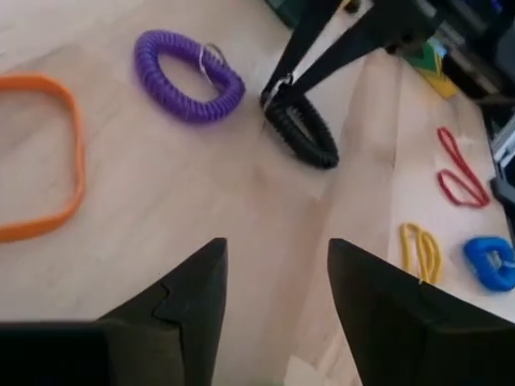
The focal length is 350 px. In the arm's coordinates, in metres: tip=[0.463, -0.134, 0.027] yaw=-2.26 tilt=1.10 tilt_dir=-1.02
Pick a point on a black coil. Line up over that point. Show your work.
Black coil: pixel (315, 150)
Where the gripper would land: (231, 288)
Offset right in the image ≈ 0.041 m
Offset up in the image ≈ 0.083 m
Image right, in the arm's axes = (cos(yaw), sin(yaw)) = (cos(-2.26), sin(-2.26)) = (-0.636, -0.772)
Image up, in the arm's axes = (-sin(yaw), cos(yaw)) = (0.772, -0.636)
Move = offset right * image right + offset up * image up = 0.041 * (-0.636, -0.772) + 0.083 * (0.772, -0.636) = (0.038, -0.084) m
Target = tip + move = (0.463, -0.134) + (0.038, -0.084) = (0.501, -0.218) m
Length of the move = sqrt(0.038^2 + (-0.084)^2) = 0.092 m
Lined up before moving (within 0.02 m)? 0.092 >= 0.02, so no
